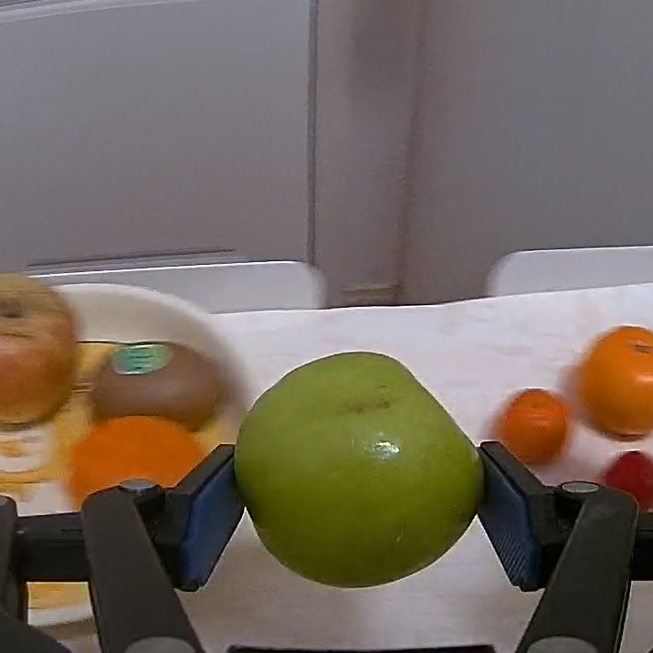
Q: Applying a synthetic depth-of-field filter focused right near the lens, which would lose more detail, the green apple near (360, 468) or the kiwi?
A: the kiwi
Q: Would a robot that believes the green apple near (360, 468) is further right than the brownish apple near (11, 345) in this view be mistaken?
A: no
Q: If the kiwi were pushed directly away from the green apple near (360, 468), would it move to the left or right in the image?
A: left
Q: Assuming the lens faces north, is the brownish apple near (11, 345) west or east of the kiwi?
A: west
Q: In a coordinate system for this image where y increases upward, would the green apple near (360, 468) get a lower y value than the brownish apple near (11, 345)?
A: yes
